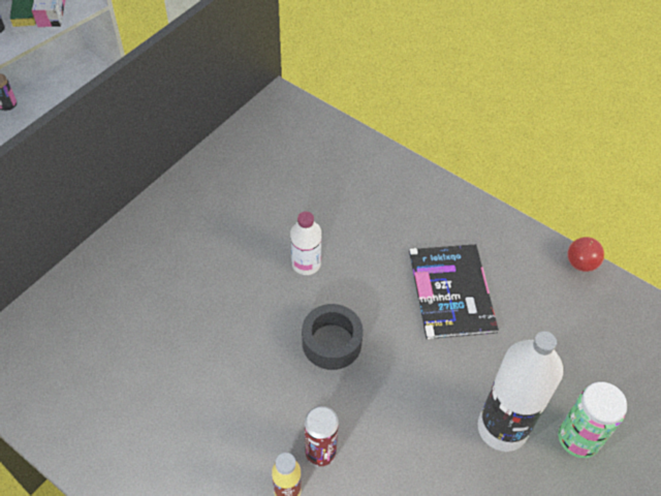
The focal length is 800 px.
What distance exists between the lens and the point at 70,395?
140.8 centimetres

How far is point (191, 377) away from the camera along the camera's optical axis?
1432 millimetres

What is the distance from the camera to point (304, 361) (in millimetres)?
1455

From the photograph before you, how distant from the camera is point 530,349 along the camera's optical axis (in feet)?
3.793

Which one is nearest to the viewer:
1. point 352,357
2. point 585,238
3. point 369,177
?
point 352,357

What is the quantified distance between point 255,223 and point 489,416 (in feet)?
2.023

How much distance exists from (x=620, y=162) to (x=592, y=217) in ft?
0.871

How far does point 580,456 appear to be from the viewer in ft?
4.424

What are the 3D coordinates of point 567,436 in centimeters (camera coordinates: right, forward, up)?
(39.6, 133.5, -31.5)

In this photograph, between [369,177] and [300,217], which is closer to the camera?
[300,217]

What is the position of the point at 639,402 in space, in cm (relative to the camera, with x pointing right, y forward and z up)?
(55.0, 142.1, -27.4)

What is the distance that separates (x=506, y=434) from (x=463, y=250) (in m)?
0.414

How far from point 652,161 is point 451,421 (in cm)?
161.0

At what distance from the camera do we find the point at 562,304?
5.038ft

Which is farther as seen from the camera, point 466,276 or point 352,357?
point 466,276

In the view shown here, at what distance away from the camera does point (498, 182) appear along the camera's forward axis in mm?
2567

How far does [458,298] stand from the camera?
152.7 centimetres

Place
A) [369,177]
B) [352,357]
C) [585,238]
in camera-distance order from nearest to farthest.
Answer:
[352,357]
[585,238]
[369,177]

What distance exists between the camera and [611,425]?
4.101ft

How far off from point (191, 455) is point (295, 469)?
217 mm

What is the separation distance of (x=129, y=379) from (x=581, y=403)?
77.4 cm

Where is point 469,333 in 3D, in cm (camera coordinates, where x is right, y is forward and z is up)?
(25.9, 148.9, -15.9)

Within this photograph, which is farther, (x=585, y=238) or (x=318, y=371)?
(x=585, y=238)
